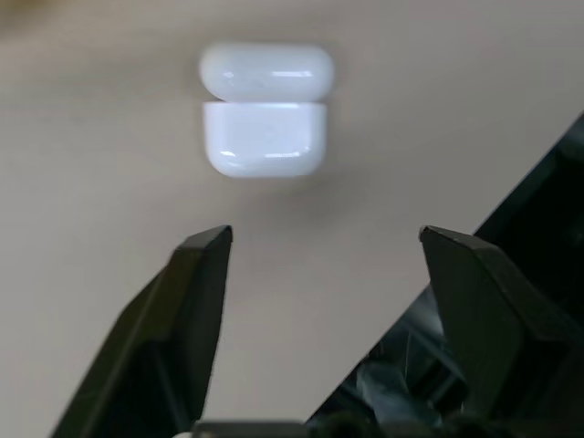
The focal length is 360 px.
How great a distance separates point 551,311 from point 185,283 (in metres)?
0.067

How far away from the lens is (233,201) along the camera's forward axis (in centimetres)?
14.9

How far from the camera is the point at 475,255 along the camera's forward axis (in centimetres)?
7.7

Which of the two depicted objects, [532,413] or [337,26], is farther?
[337,26]

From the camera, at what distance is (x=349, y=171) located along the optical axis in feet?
0.511

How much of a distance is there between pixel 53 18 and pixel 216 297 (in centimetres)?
12.9

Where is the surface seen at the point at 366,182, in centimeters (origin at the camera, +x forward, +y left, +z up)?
(15.8, -3.3, 1.7)

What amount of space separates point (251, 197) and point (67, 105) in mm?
81

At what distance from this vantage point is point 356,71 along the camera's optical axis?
0.151m

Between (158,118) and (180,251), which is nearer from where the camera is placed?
(180,251)

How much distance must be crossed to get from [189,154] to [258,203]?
3.4cm

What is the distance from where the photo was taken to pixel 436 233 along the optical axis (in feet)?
0.319

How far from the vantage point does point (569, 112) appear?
17.2 centimetres

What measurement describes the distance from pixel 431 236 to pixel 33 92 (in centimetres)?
15.4

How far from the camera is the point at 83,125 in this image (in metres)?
0.141

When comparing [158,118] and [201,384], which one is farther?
[158,118]

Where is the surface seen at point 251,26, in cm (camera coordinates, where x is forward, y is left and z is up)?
(14.2, 1.6, 7.8)

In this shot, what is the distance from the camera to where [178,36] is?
0.139m

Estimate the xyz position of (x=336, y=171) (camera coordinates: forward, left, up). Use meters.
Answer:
(0.155, -0.019, 0.021)

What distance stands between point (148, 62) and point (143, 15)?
0.018m

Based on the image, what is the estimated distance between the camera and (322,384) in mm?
172
